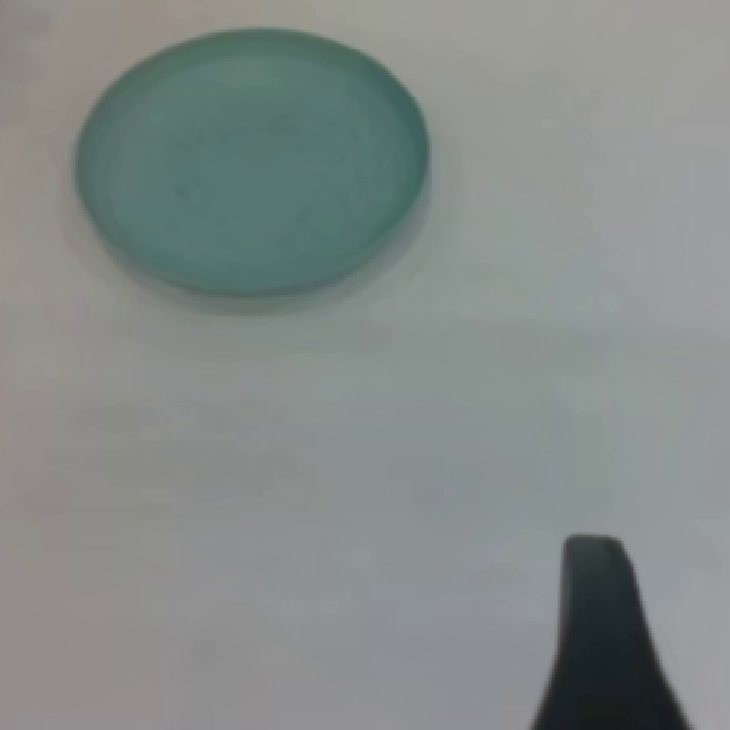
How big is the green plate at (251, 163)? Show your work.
Actual span ≈ 20.4 cm
Edge pixels: (78, 161), (426, 161)
Span in pixels = 426 - 78 = 348 px
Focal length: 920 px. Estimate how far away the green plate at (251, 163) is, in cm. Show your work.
Distance from the camera = focal length * actual span / span in pixels = 920 * 20.4 / 348 = 53.9 cm
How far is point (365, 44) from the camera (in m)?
0.624
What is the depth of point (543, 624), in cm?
43.0
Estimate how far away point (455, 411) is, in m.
0.485
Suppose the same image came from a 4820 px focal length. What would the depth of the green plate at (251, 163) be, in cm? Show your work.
Distance from the camera = focal length * actual span / span in pixels = 4820 * 20.4 / 348 = 282.6 cm
